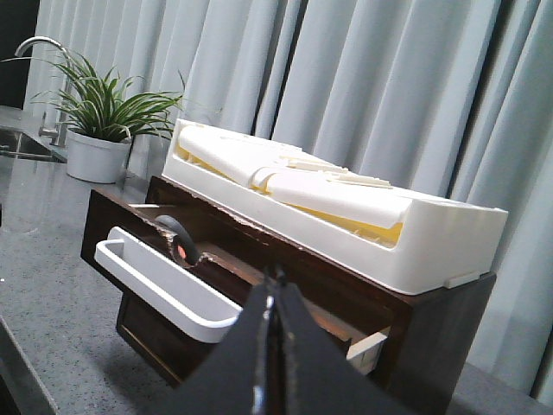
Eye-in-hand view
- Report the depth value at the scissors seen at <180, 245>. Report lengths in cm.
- 36.7 centimeters
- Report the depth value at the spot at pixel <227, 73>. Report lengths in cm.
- 134.9 centimeters
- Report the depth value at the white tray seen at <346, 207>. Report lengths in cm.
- 35.3 centimeters
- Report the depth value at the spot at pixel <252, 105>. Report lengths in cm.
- 122.6 centimeters
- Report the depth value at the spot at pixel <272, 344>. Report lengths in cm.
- 9.7 centimeters
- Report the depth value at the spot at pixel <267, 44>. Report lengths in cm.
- 120.1 centimeters
